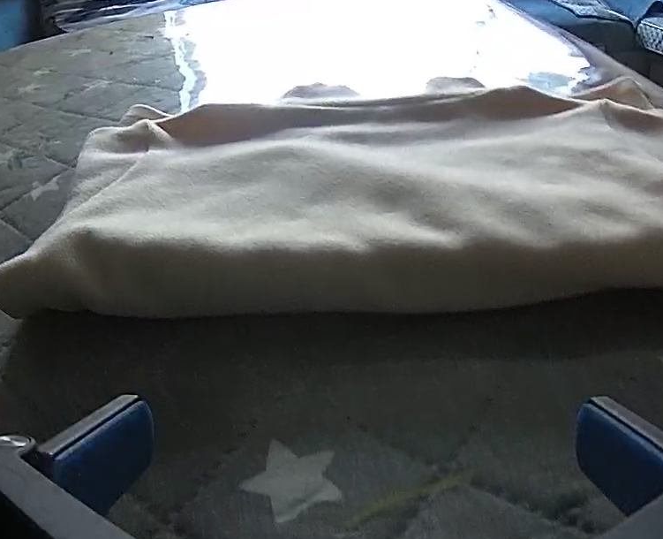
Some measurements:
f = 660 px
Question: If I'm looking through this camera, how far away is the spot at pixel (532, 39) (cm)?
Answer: about 45.8 cm

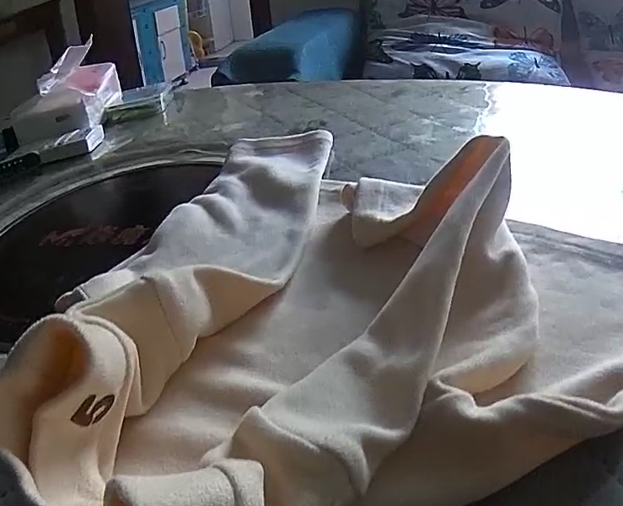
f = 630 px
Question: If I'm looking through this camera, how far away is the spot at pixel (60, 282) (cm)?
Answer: about 37.4 cm

